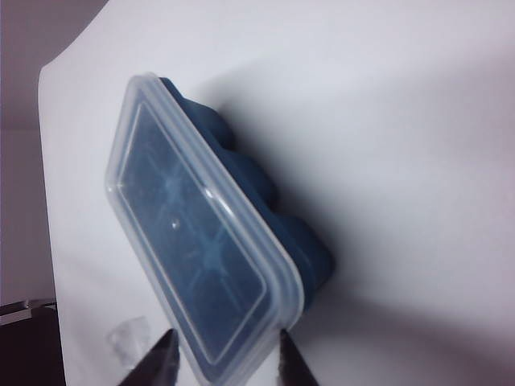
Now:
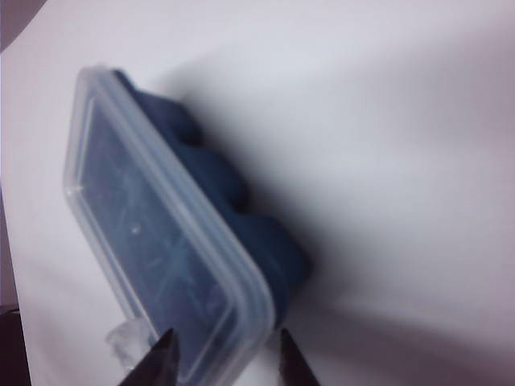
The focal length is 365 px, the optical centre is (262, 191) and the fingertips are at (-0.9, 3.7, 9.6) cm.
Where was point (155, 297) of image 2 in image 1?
[189, 288]
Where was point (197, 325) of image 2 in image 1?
[230, 311]
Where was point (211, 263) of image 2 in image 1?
[247, 254]
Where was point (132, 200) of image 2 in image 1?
[172, 197]
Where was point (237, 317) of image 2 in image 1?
[271, 301]
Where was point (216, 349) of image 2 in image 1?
[249, 331]
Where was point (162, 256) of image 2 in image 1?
[198, 250]
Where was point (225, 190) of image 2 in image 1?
[260, 191]
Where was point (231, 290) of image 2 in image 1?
[266, 278]
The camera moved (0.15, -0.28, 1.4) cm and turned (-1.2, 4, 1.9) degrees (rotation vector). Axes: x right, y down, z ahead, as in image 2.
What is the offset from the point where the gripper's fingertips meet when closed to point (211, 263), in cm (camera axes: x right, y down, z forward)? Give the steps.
In image 1: (247, 254)
Lens distortion: small
With the camera's turn undone = (247, 254) rotated by (1.2, -4, -1.9) degrees = (223, 247)
Disparity in y = 247 − 263 = -16 px
Pixels from centre = 247 − 191 = 56 px
Depth = (focal length × move down − pixels from centre × move ahead) ÷ disparity = (365 × (-0.28) − 56 × 1.4) ÷ (-16) = (-102.2 − 78.4) ÷ (-16) = -180.6 ÷ (-16) = 11.3 cm
Right of the camera = (x − centre x) × depth ÷ focal length = (211 − 262) × 11.3 ÷ 365 = -1.6 cm
Down from the camera = (y − centre y) × depth ÷ focal length = (263 − 191) × 11.3 ÷ 365 = 2.2 cm
From the fingertips = (right, down, depth) − fingertips = (-1.6, 2.2, 11.3) − (-0.9, 3.7, 9.6) = (-0.7, -1.5, 1.7) cm
Between the fingers? no
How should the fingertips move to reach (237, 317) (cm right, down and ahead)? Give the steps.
In image 1: (271, 301)
Lens distortion: small
With the camera's turn undone = (271, 301) rotated by (1.2, -4, -1.9) degrees = (249, 293)
Disparity in y = 293 − 317 = -24 px
Pixels from centre = 293 − 191 = 102 px
Depth = (focal length × move down − pixels from centre × move ahead) ÷ disparity = (365 × (-0.28) − 102 × 1.4) ÷ (-24) = (-102.2 − 142.8) ÷ (-24) = -245 ÷ (-24) = 10.2 cm
Right of the camera = (x − centre x) × depth ÷ focal length = (237 − 262) × 10.2 ÷ 365 = -0.7 cm
Down from the camera = (y − centre y) × depth ÷ focal length = (317 − 191) × 10.2 ÷ 365 = 3.5 cm
From the fingertips = (right, down, depth) − fingertips = (-0.7, 3.5, 10.2) − (-0.9, 3.7, 9.6) = (0.2, -0.2, 0.6) cm
Between the fingers? maybe
